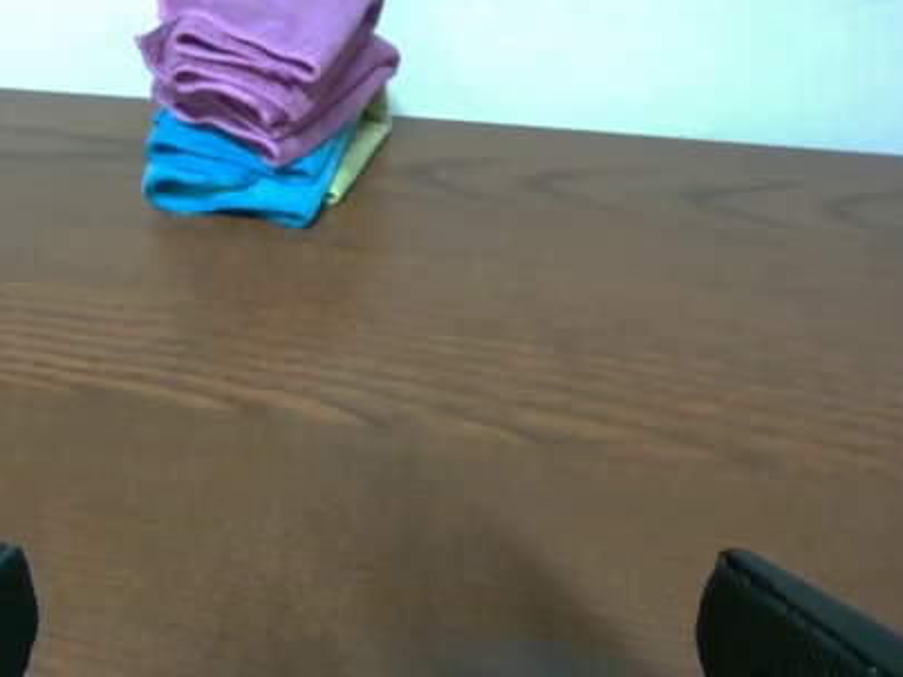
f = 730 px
which way to nudge the arm for the blue cloth seen at 209,178, left or right -> Left
How far in front of the end effector tip, along its axis, is the blue cloth seen at 209,178? Use inches. -> 14.8 in
